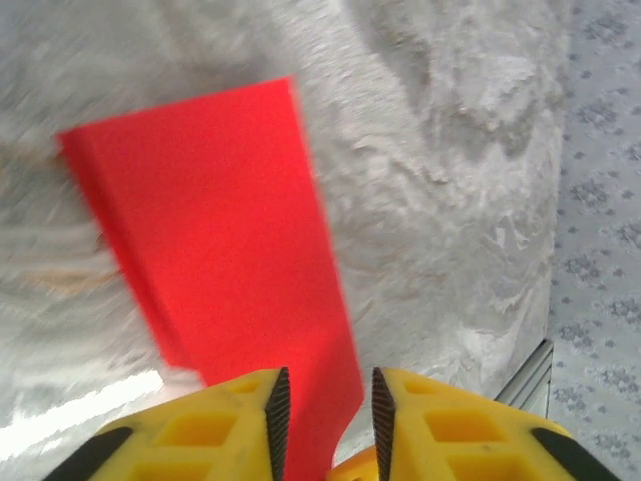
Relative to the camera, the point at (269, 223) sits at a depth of 168 millimeters.
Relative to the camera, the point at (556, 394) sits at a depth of 672 millimeters.
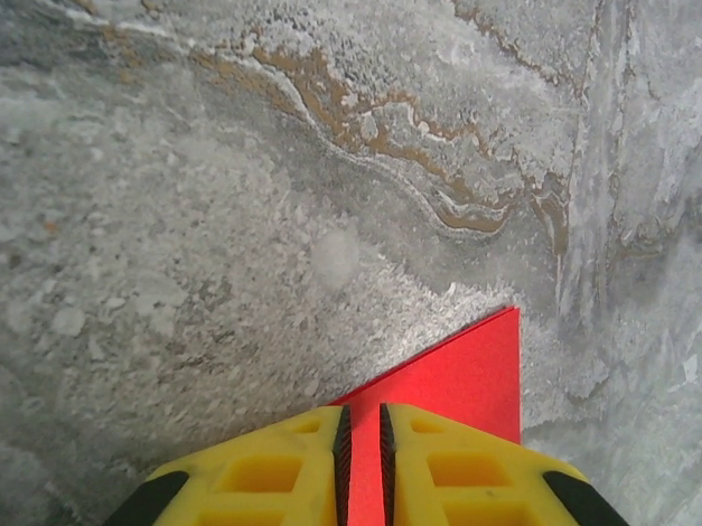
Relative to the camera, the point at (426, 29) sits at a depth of 101 millimeters.
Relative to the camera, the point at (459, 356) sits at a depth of 121 millimeters.
